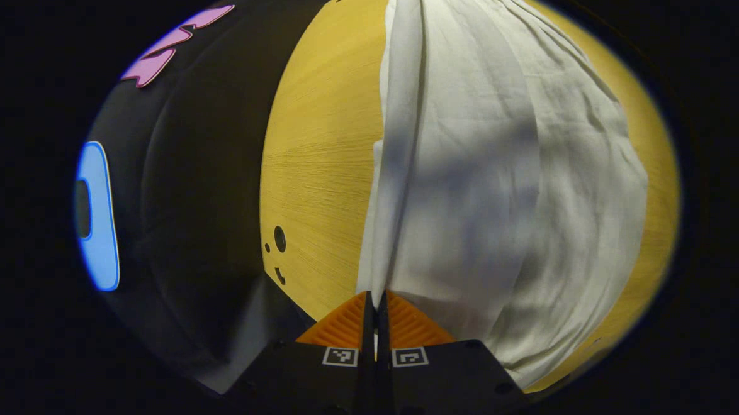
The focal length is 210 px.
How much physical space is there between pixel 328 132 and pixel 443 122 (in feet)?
0.56

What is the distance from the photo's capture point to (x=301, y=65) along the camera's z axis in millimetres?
312

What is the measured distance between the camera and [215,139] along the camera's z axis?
0.29m

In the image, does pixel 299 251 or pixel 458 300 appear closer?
pixel 458 300

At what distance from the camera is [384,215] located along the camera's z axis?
135 millimetres

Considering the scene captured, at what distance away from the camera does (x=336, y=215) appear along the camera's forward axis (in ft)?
0.78

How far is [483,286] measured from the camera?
10.1 cm

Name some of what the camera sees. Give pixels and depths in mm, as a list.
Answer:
- wooden table [318, 152]: 259 mm

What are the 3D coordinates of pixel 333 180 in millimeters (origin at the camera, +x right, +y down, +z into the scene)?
(-44, -37, 238)

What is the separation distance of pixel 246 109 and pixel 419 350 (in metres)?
0.51

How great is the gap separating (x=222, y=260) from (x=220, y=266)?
0.02 metres

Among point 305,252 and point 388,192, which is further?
point 305,252

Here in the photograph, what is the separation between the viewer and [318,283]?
0.908 ft

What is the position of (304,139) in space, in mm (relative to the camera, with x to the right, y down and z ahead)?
(-102, -119, 285)

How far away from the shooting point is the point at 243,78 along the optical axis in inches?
11.45

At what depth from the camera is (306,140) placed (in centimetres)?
28.1

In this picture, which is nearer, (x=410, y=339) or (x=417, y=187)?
(x=410, y=339)

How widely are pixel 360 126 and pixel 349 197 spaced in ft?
0.29
